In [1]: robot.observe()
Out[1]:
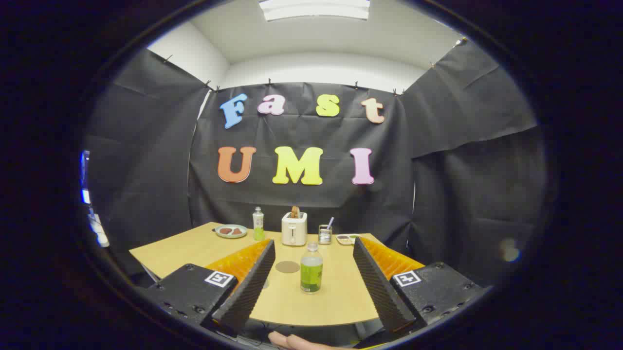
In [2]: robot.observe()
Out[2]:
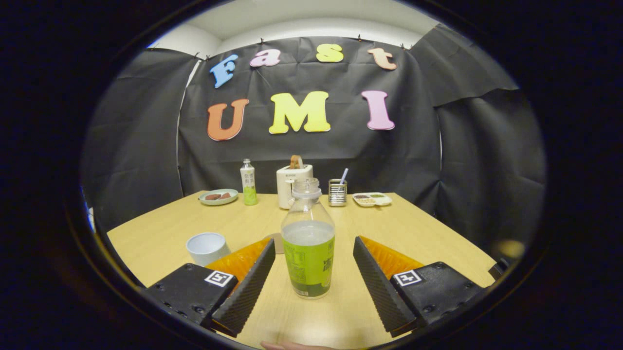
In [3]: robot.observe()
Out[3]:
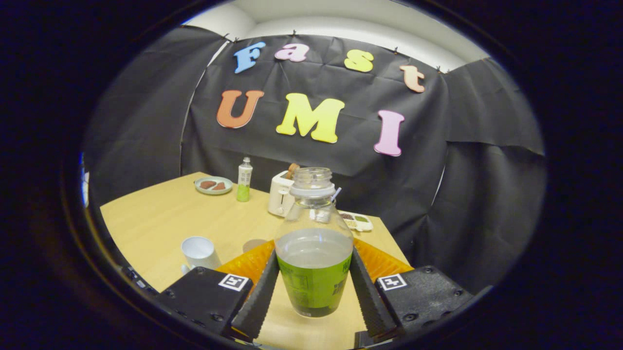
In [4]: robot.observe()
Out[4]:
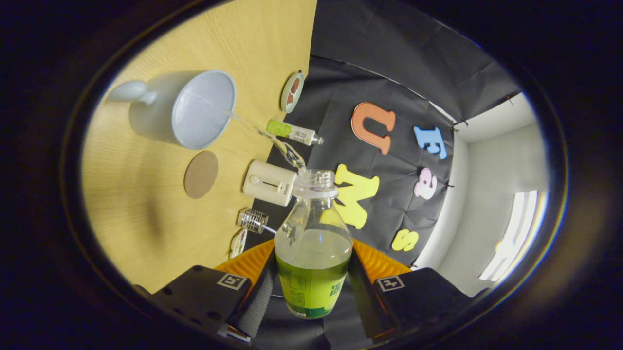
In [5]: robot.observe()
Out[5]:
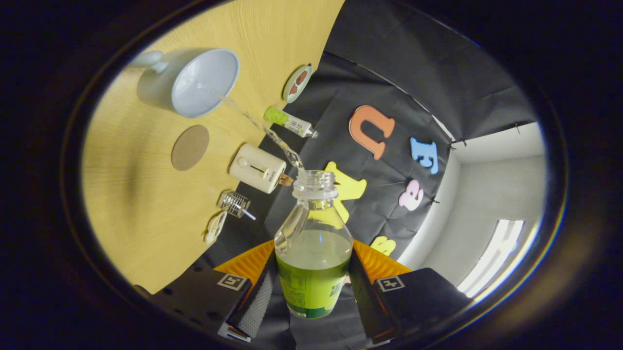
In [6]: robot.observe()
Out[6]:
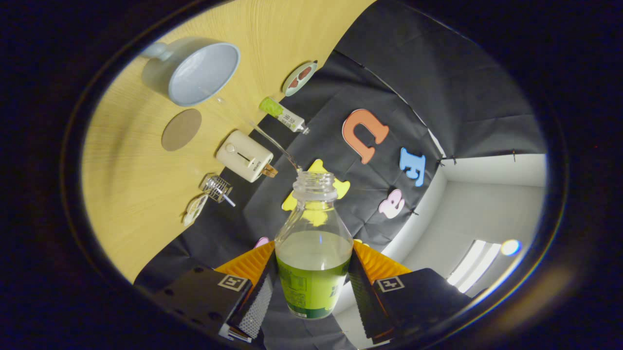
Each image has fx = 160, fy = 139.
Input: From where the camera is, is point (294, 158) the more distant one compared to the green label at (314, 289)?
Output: yes
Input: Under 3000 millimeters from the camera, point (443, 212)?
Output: yes
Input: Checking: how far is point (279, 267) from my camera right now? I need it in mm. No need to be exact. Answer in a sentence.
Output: Its depth is about 103 millimeters.
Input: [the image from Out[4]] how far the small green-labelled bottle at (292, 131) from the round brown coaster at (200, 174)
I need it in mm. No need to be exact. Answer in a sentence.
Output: It comes to 350 millimeters.
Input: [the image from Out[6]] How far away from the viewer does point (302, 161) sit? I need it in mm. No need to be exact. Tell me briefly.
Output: Estimated at 797 millimeters.
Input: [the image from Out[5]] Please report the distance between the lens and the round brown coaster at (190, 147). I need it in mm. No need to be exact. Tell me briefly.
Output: About 266 millimeters from the camera.
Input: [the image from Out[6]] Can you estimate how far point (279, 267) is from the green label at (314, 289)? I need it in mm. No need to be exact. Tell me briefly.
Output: Roughly 35 millimeters.
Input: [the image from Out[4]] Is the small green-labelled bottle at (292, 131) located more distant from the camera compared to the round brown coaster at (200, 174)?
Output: yes
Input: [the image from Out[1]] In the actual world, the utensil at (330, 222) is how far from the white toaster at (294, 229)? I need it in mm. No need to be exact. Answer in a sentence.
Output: It comes to 241 millimeters.
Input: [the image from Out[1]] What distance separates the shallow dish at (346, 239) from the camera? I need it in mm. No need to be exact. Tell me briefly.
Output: Depth: 834 millimeters.
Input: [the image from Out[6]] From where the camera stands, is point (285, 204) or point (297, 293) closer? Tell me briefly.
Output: Going with point (297, 293).
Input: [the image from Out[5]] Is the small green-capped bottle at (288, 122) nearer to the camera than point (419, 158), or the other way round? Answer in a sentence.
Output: The small green-capped bottle at (288, 122) sits closer.
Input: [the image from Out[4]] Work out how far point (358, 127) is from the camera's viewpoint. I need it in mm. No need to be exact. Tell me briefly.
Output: Maybe 813 millimeters.
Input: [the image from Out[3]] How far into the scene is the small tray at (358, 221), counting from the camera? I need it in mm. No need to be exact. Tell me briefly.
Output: Approximately 672 millimeters.
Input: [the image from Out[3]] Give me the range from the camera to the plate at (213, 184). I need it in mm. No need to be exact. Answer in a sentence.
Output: Its depth is about 716 millimeters.
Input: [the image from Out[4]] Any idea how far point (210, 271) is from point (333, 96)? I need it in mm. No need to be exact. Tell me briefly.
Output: Just about 943 millimeters.
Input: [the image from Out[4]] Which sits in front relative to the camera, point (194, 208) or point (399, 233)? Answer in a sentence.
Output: Point (194, 208) is nearer the lens.
